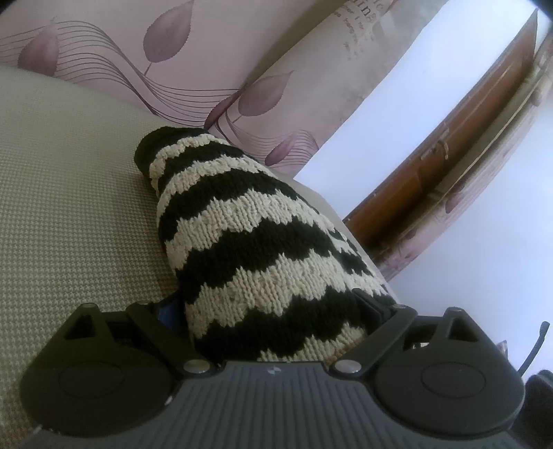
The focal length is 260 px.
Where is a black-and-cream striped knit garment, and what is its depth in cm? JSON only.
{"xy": [268, 275], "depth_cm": 9.9}
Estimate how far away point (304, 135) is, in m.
0.473
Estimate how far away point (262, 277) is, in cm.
9.8
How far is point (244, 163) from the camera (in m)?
0.136
